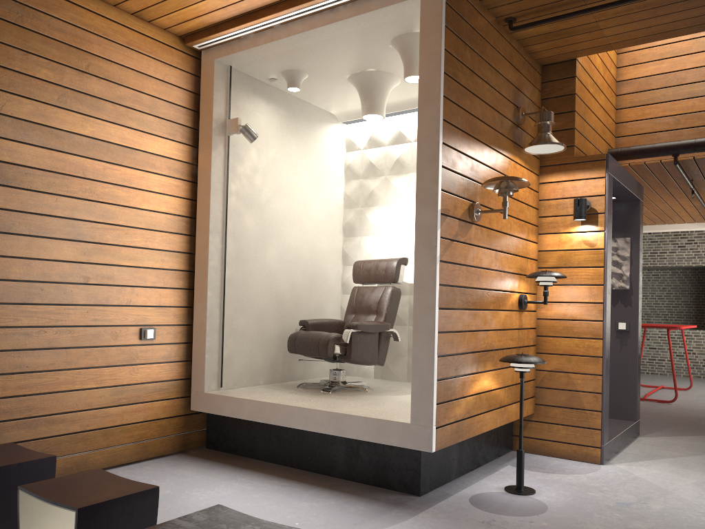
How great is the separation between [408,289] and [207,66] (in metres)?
2.45

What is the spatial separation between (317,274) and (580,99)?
8.60 feet

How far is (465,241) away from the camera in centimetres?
370

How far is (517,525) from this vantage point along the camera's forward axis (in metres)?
3.18

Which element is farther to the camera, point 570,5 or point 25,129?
point 570,5

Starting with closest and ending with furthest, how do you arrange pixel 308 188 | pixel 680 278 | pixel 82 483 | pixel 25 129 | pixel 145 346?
pixel 82 483 < pixel 25 129 < pixel 145 346 < pixel 308 188 < pixel 680 278

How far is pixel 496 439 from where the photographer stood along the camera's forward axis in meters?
4.59

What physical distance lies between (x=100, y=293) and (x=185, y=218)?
0.89 m

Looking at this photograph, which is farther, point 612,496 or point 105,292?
point 105,292

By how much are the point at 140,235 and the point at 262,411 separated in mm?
1471

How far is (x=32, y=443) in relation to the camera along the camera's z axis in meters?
3.61

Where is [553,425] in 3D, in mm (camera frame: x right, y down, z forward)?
(1555, 1006, 4708)

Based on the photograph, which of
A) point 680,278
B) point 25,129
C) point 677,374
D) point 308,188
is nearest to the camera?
point 25,129

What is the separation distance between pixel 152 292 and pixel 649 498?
3504 millimetres

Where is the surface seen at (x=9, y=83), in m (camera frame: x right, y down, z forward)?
(-1.96, -1.21, 3.48)

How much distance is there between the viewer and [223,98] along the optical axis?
15.0ft

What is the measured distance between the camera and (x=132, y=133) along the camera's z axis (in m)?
4.15

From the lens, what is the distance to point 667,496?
12.3ft

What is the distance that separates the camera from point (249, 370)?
4833mm

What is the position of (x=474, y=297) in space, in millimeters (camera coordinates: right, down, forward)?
(767, 14, 3828)

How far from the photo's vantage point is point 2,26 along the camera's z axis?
3450 mm

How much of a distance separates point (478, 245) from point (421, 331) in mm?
794
